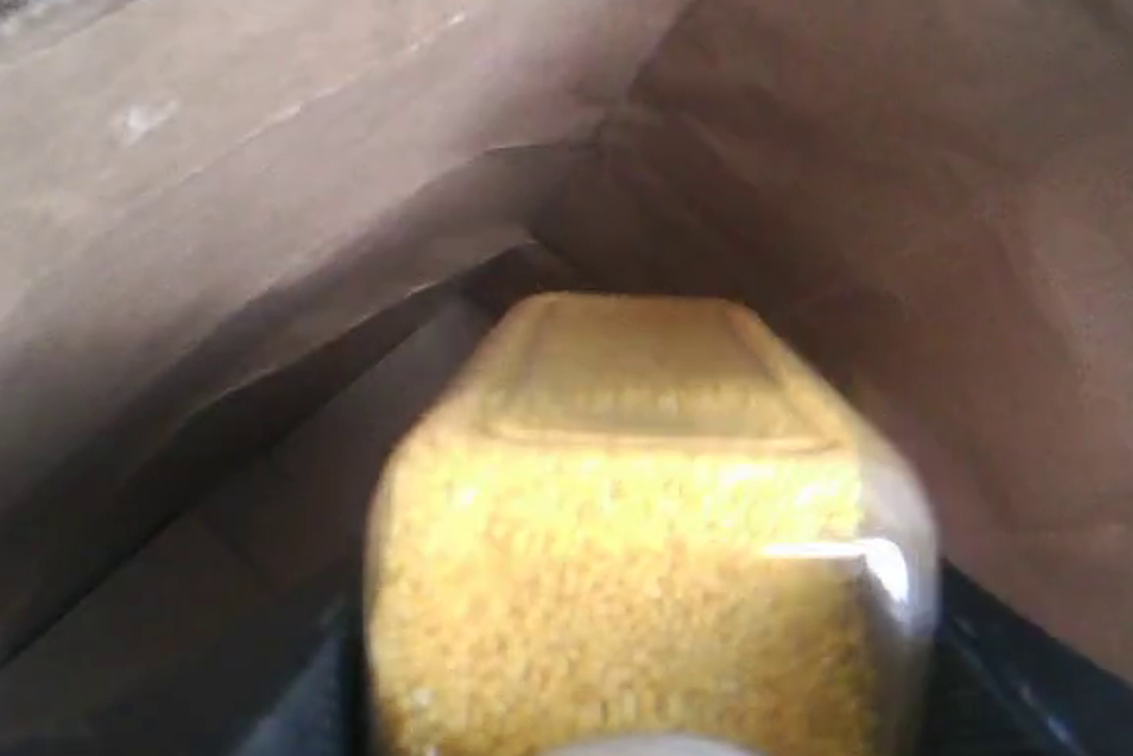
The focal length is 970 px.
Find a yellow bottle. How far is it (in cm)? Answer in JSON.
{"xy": [644, 593], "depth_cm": 8.2}
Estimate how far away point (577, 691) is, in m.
0.08
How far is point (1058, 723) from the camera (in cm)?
7.4
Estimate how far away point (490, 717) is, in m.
0.08
